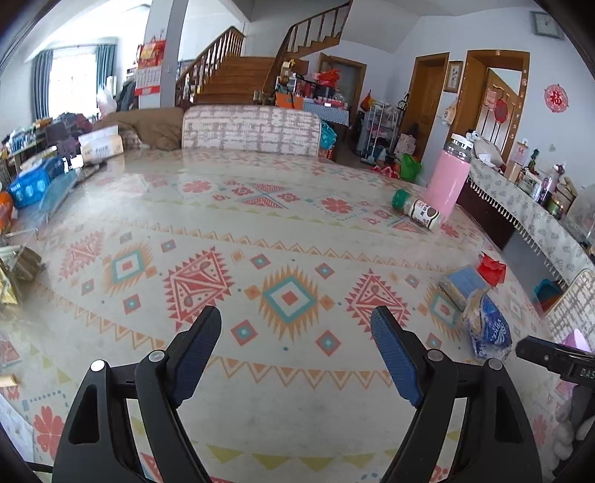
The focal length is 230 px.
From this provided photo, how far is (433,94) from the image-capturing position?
92.32 inches

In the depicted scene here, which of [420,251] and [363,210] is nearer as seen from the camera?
[420,251]

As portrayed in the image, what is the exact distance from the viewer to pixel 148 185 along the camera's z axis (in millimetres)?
357

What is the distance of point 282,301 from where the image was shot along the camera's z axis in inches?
8.37

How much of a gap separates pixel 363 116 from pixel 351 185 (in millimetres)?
3937

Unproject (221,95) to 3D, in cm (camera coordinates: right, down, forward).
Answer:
(-119.4, -240.8, 289.0)

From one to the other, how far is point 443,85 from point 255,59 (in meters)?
3.221

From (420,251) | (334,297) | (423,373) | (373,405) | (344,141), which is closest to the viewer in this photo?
(423,373)

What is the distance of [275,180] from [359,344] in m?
0.345

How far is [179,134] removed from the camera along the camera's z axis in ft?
1.820

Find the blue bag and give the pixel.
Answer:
(487,331)

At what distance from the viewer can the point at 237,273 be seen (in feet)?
0.759

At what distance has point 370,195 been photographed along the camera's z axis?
44.8 cm

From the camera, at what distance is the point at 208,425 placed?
0.113m

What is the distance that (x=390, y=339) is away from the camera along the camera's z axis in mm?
89

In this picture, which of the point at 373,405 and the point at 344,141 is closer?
the point at 373,405

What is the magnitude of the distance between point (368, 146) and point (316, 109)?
1.465 meters

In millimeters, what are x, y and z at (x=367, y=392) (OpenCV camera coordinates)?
(56, 115, 149)
